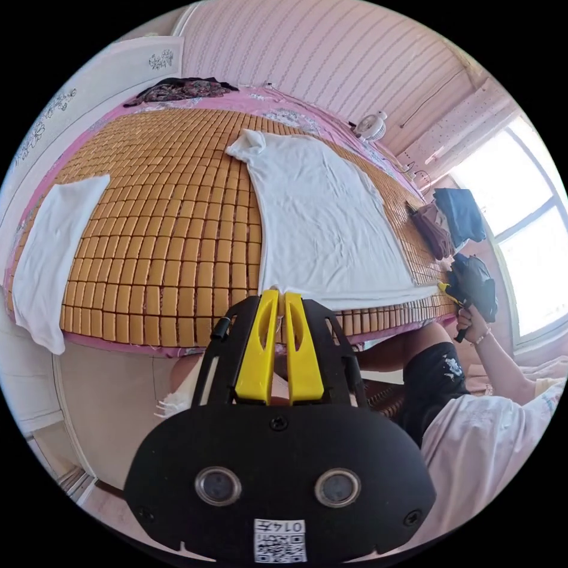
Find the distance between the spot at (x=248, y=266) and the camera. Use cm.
About 24.8 cm.

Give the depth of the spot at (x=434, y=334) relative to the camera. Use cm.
40.4 cm or so.

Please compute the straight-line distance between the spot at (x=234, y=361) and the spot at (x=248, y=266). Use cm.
~19.1 cm

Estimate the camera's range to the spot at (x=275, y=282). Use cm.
Maybe 25.2 cm.

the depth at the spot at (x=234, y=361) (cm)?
About 6.9 cm.

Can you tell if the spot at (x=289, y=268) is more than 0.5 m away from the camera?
no

